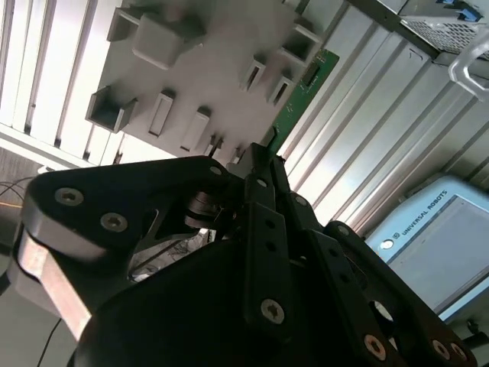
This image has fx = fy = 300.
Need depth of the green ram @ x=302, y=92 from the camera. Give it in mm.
The depth of the green ram @ x=302, y=92 is 160 mm.
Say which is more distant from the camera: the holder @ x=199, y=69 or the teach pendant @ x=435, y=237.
In terms of distance to the camera, between the holder @ x=199, y=69 and the teach pendant @ x=435, y=237 the larger belongs to the teach pendant.
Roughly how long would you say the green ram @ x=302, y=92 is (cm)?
The estimated length of the green ram @ x=302, y=92 is 5.7 cm.
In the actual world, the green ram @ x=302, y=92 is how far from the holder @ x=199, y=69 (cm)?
The distance from the green ram @ x=302, y=92 to the holder @ x=199, y=69 is 21.9 cm.
